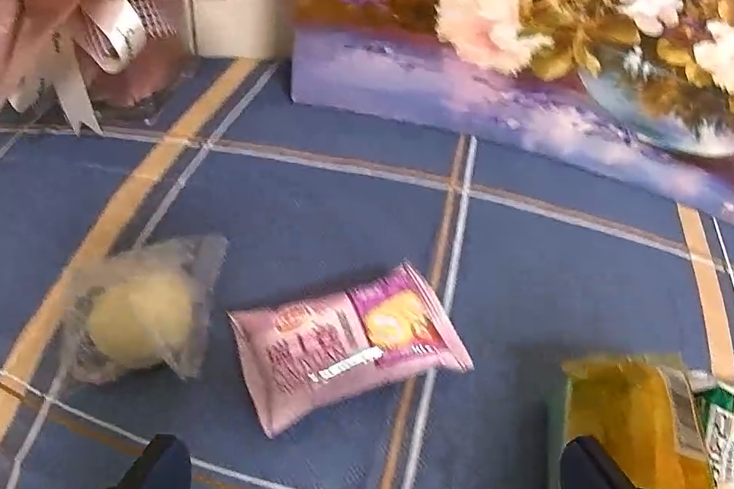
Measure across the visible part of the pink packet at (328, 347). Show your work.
Physical size ~ 10.7 cm
Edge pixels: (243, 377), (443, 308)
Size in pixels = sqrt((443 - 243)**2 + (377 - 308)**2) = 212 px
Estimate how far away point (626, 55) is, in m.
0.279
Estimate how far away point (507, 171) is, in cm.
34.4
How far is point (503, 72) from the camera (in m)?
0.319
